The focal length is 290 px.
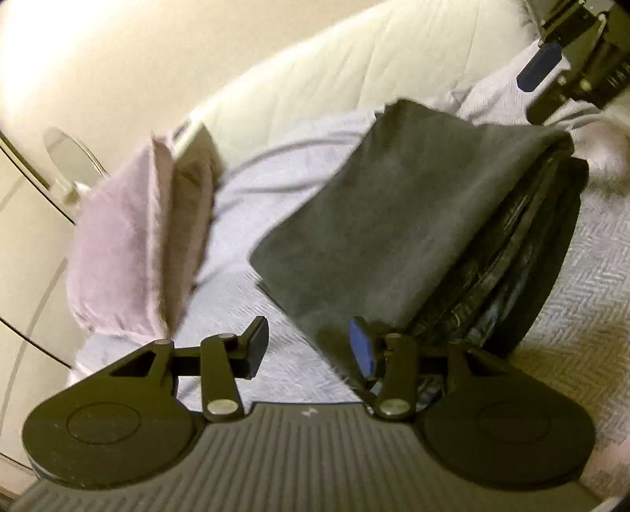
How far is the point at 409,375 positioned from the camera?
0.075m

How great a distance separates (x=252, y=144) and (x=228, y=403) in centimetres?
62.0

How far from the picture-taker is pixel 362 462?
4.6cm

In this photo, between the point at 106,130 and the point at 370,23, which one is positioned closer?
the point at 370,23

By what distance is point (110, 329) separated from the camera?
551 millimetres

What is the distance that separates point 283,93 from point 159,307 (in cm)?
49.5

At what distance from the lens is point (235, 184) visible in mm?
613

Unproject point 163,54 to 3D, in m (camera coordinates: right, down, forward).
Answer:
(-0.414, -0.569, 0.583)

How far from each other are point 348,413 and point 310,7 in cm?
71.9

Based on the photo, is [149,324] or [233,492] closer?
[233,492]

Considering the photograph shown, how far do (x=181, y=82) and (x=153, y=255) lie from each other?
51.5cm

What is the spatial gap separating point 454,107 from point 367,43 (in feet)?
0.667

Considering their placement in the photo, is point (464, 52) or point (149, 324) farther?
point (149, 324)

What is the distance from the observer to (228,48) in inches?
22.44

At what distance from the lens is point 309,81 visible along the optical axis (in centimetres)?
50.2

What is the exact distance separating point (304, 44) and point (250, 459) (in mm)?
665

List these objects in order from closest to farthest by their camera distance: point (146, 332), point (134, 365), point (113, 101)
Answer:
point (134, 365), point (146, 332), point (113, 101)

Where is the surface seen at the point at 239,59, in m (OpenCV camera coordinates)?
(-0.184, -0.501, 0.590)

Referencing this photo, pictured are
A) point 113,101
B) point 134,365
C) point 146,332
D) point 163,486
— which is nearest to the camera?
point 163,486

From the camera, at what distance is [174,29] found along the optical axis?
0.520 meters

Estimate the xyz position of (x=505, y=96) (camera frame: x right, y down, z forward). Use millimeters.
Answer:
(293, -250, 324)

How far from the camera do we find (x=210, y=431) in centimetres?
5.3

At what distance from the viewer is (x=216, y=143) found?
636mm
